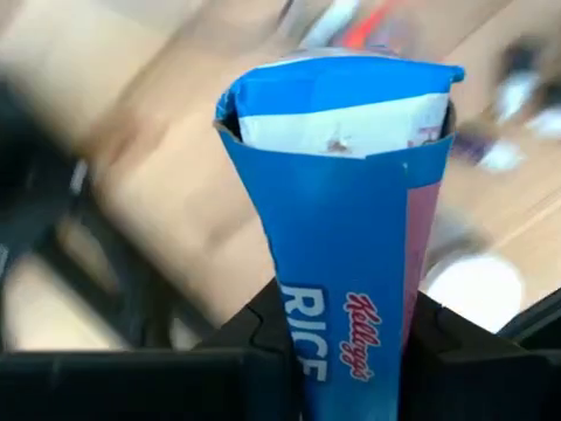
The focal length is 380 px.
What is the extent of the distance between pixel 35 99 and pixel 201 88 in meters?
0.134

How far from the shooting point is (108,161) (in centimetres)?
31.0

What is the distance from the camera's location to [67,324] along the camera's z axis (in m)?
0.355

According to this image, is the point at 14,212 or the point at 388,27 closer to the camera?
the point at 388,27

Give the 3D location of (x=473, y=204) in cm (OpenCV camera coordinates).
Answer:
(14.8, -0.5, 28.1)

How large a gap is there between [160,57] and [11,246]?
0.627 ft

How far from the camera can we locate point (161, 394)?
3.6cm

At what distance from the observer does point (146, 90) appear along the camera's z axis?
11.48 inches

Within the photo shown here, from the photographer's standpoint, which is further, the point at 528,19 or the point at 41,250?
the point at 41,250

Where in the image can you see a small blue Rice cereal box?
(343, 199)

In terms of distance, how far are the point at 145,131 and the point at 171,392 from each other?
292mm

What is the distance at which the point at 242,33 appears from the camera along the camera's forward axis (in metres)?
0.272

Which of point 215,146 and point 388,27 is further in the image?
point 215,146

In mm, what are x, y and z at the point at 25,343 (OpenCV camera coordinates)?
(-243, 126, 368)

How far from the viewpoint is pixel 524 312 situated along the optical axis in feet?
0.981

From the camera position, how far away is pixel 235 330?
67mm

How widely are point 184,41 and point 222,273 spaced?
183 mm

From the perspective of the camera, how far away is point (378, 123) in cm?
5.2
